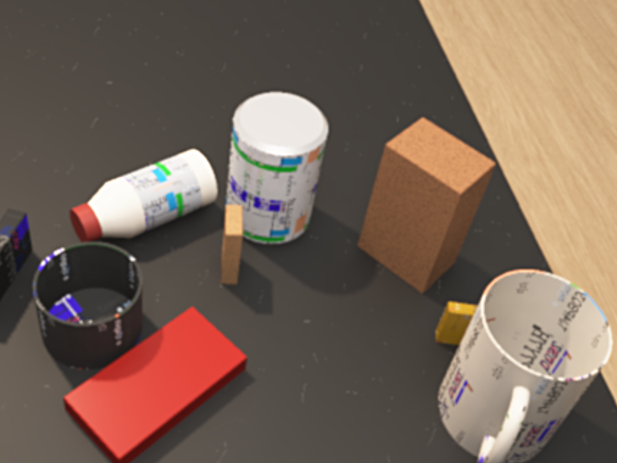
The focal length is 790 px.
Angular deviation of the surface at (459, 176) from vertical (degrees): 90
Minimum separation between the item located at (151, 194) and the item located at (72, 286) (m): 0.030
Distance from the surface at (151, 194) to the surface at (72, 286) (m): 0.093
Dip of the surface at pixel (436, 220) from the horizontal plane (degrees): 90
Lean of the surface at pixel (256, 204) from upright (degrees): 0
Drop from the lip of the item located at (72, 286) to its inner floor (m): 0.052
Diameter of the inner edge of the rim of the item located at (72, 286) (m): 0.069
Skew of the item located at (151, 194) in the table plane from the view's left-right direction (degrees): 38
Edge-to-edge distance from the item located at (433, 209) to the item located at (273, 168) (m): 0.046
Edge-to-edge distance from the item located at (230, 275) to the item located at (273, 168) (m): 0.017
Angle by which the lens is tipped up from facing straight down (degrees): 43
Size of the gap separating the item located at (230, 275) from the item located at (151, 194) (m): 0.042
